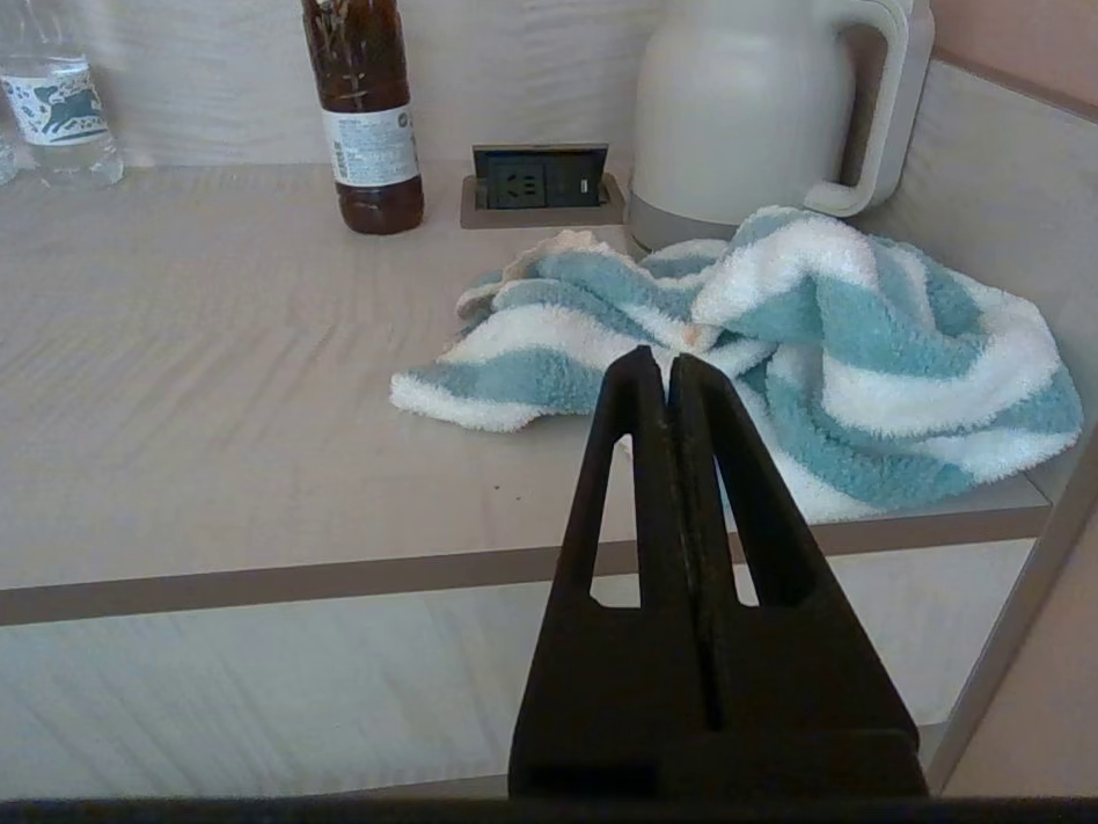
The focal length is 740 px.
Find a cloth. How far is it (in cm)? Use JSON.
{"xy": [782, 336], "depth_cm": 32.2}
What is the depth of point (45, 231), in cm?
56.3
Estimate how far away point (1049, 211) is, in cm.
32.7
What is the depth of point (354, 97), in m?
0.515
